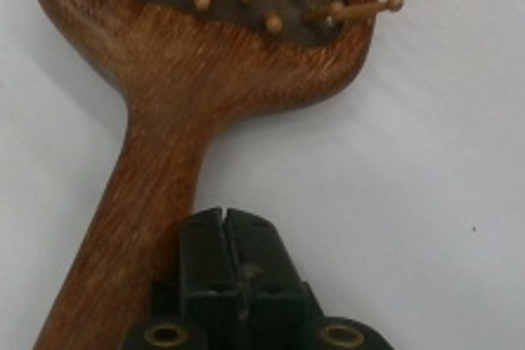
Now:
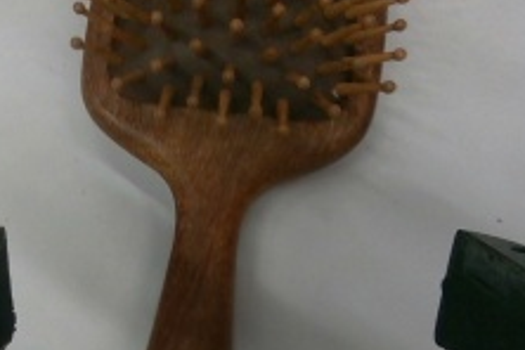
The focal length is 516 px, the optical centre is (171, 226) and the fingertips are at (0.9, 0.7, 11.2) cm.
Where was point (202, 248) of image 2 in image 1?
[157, 159]
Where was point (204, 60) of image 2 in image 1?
out of view
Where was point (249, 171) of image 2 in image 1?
[224, 85]
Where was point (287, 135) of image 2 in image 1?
[272, 52]
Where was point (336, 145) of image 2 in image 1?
[326, 76]
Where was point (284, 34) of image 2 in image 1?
out of view
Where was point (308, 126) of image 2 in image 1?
[297, 48]
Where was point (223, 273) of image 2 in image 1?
[179, 194]
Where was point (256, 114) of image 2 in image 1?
[239, 23]
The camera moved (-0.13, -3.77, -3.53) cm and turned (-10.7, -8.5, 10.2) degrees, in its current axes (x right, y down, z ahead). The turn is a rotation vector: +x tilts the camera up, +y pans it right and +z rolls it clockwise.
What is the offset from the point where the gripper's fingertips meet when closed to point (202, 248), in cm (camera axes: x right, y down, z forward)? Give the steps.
Same point in image 1: (157, 159)
Lens distortion: small
Without the rotation = (157, 159) rotated by (10.7, 8.5, -10.2) degrees = (214, 54)
Parallax in y = 54 - 248 = -194 px
Pixels from centre = 54 - 226 = -172 px
Depth = (focal length · move down - pixels from centre · move ahead) / parallax = (516 · (-3.77) - (-172) · (-3.53)) / (-194) = (-1945.32 - 607.16) / (-194) = -2552.48 / (-194) = 13.2 cm
Right of the camera = (x - centre x) · depth / focal length = (202 - 171) · 13.2 / 516 = 0.8 cm
Down from the camera = (y - centre y) · depth / focal length = (248 - 226) · 13.2 / 516 = 0.6 cm
Offset = (right, down, depth) - fingertips = (0.8, 0.6, 13.2) - (0.9, 0.7, 11.2) = (-0.1, -0.1, 2.0) cm
Between the fingers? no
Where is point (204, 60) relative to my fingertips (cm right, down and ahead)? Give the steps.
Same point in image 1: out of view, so can't triangulate
Depth ≈ 13.0 cm
Right of the camera = (x - centre x) · depth / focal length = (204 - 171) · 13.0 / 516 = 0.8 cm
Down from the camera = (y - centre y) · depth / focal length = (60 - 226) · 13.0 / 516 = -4.2 cm
Offset = (right, down, depth) - fingertips = (0.8, -4.2, 13.0) - (0.9, 0.7, 11.2) = (-0.1, -4.9, 1.8) cm
Between the fingers? no
